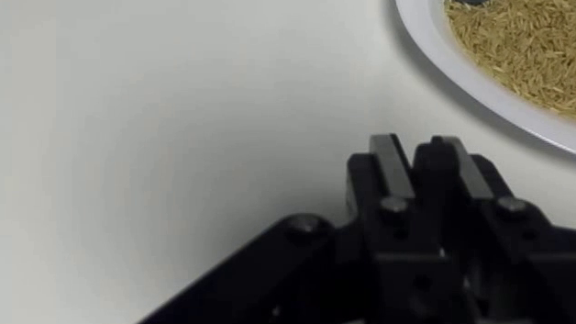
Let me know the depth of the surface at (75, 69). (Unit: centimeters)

36.1 cm

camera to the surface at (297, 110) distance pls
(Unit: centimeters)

35.3 cm

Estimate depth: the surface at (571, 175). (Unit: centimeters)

33.8 cm

